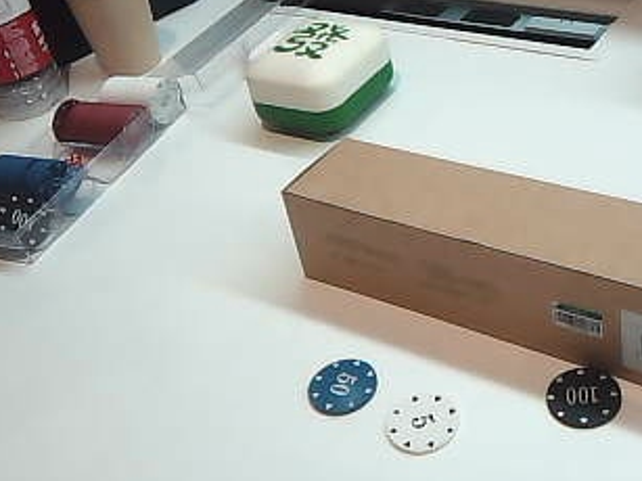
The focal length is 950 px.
**Question:** I'm about to grab the small flat black poker chip at (584, 398). How wide is it in inches? Digits only.
**Answer:** 1.5

**Question:** Tell me if the blue chip at (346, 387) would slide into a 2.3 inches opening without touching the sides.
**Answer:** yes

**Question:** Tell me the distance between the small flat black poker chip at (584, 398) and the blue chip at (346, 387). Answer in inches. Digits only.
**Answer:** 5.1

**Question:** How far into the scene is the long brown cardboard box, counting from the camera in inches? Digits only.
**Answer:** 19.1

